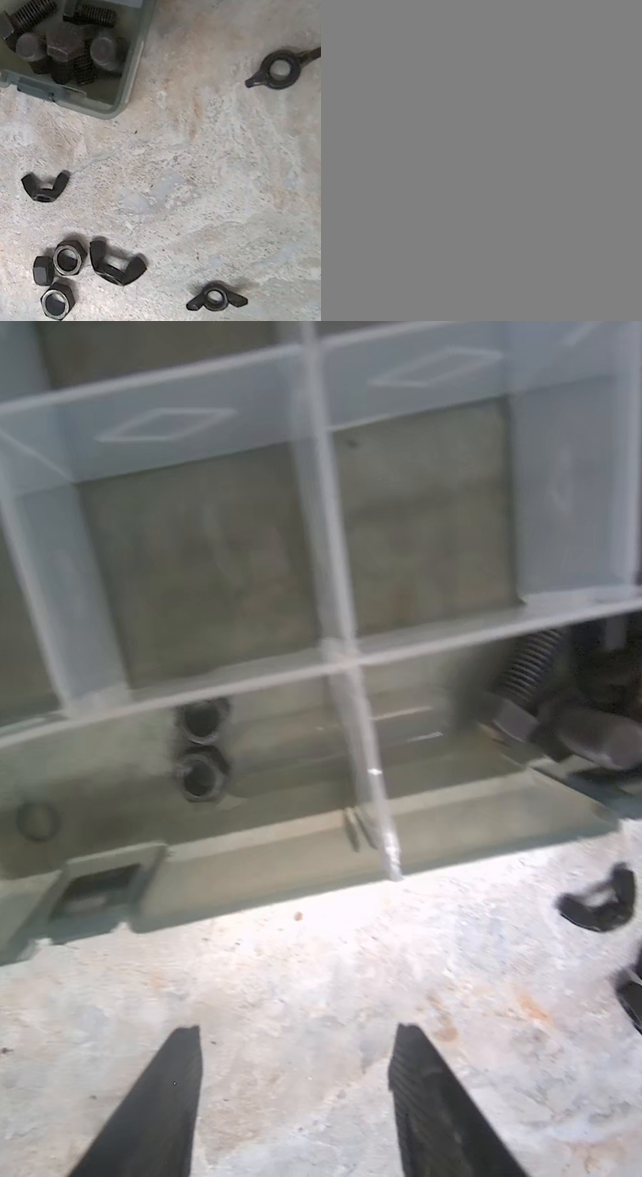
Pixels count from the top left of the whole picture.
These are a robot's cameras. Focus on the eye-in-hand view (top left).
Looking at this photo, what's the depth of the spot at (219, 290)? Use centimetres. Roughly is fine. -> 29 centimetres.
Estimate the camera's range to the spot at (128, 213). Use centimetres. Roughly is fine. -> 29 centimetres.
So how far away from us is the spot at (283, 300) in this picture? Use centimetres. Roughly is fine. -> 29 centimetres.
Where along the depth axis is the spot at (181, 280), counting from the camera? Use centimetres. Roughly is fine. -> 29 centimetres.
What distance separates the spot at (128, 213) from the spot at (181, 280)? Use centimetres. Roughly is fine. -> 5 centimetres.
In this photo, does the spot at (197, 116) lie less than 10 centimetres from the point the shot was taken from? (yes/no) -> No.
